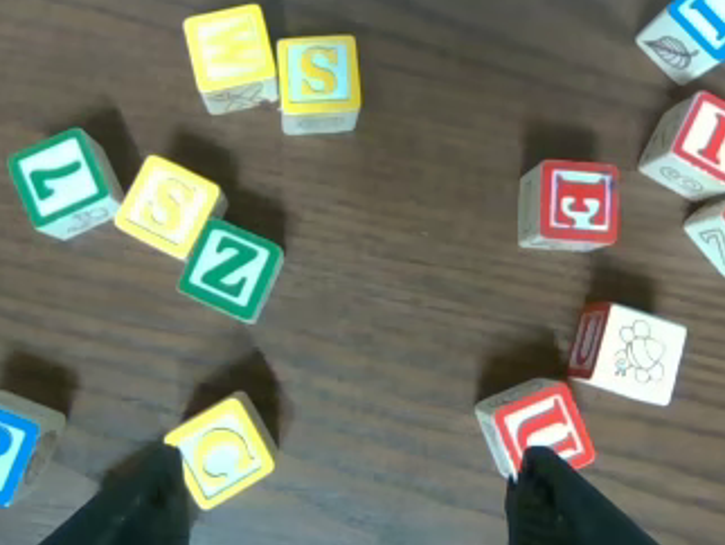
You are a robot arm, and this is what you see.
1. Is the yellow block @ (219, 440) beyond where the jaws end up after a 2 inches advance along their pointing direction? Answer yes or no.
Yes.
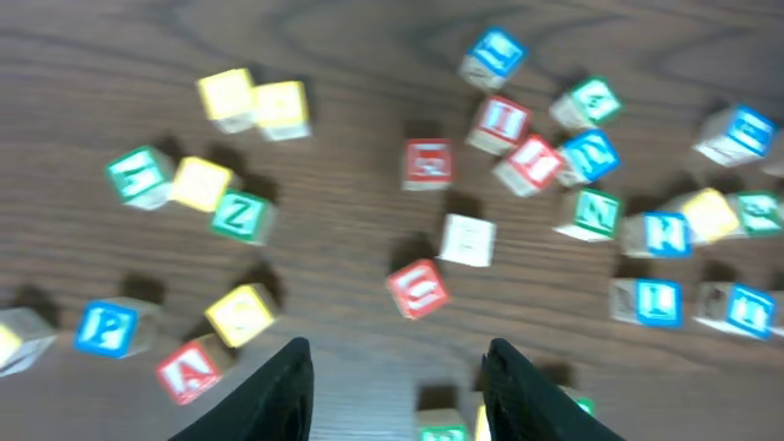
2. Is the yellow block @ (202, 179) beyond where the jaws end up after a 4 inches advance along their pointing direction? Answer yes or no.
Yes.
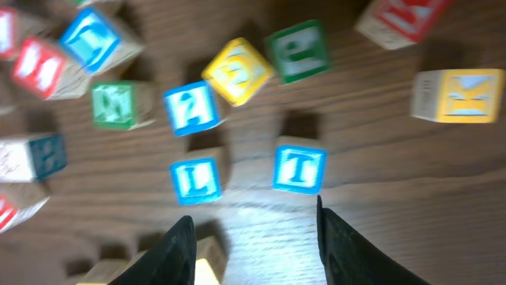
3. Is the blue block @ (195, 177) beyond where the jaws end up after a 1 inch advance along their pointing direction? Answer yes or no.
Yes.
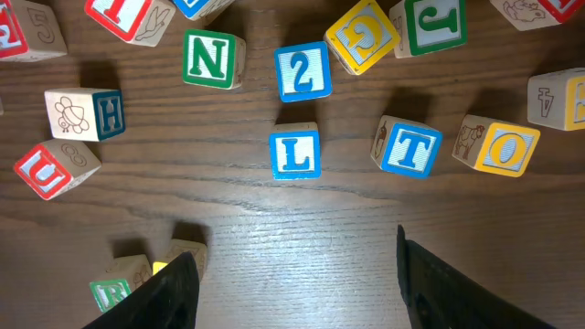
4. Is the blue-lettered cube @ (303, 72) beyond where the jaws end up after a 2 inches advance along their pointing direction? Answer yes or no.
Yes.
